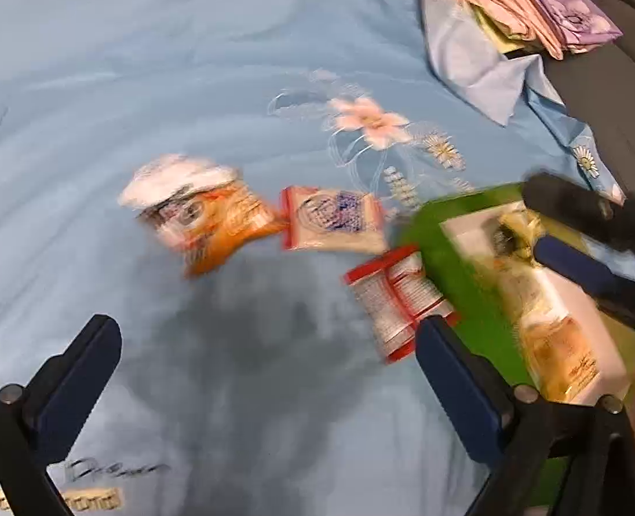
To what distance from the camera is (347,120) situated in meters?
0.416

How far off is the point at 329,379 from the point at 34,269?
0.237 m

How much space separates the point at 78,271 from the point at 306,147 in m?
0.257

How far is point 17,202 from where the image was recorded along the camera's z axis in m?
0.228

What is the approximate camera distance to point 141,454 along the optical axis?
0.575ft

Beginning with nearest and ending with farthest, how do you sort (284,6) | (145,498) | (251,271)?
(145,498) < (251,271) < (284,6)

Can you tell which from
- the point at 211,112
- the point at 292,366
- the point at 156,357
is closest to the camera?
the point at 156,357

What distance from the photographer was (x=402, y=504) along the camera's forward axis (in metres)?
0.199

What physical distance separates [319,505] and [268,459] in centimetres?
4.7

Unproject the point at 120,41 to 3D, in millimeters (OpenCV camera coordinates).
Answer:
(-265, -293, 365)

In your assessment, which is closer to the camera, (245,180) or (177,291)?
(177,291)

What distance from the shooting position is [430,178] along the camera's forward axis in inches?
15.61

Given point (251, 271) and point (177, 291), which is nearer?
point (177, 291)

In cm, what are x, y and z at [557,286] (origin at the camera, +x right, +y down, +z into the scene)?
(27.8, 4.1, 34.2)

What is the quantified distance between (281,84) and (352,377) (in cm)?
36.5

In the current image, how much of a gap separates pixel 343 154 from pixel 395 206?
8.3 centimetres

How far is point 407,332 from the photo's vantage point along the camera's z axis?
10.05 inches

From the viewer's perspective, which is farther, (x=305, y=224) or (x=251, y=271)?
(x=305, y=224)

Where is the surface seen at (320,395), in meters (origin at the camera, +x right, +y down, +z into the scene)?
(0.004, 0.094, 0.232)

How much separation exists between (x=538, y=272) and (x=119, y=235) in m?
0.406

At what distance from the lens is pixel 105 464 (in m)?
0.163

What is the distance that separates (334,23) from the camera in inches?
19.89

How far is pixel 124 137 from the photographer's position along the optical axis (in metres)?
0.304
